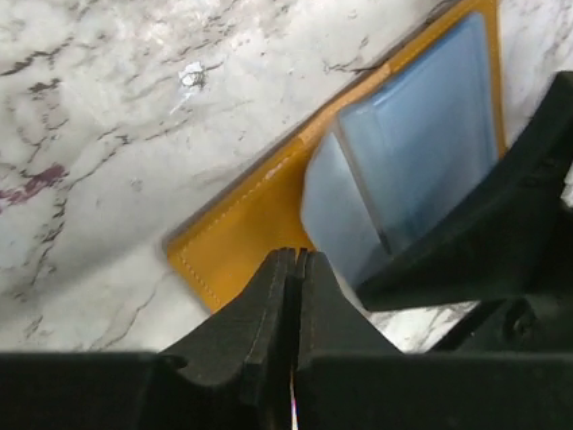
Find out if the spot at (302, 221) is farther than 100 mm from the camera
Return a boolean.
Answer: True
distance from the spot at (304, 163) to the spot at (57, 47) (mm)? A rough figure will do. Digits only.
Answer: 87
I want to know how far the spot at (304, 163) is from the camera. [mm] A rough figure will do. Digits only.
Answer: 185
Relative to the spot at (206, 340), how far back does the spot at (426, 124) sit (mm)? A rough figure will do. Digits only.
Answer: 118
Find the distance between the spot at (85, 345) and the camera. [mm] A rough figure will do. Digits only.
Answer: 166
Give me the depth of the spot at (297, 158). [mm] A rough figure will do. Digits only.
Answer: 182
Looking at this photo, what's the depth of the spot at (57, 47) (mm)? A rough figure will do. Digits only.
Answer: 125
